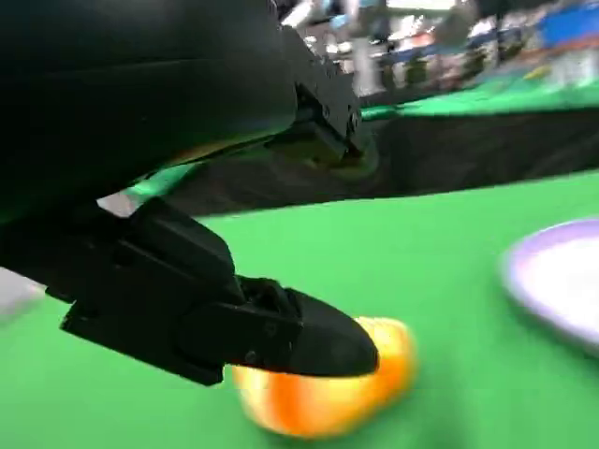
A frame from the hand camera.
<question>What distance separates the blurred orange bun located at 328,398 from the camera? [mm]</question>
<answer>About 182 millimeters from the camera.</answer>
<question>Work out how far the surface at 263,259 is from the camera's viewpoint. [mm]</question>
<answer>Close to 450 millimeters.</answer>
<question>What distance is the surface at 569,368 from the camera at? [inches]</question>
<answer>That's 8.1 inches.</answer>
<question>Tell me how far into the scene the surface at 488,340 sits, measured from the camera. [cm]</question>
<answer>24.0 centimeters.</answer>
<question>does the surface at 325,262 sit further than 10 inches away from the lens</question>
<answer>yes</answer>
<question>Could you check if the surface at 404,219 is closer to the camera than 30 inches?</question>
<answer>yes</answer>
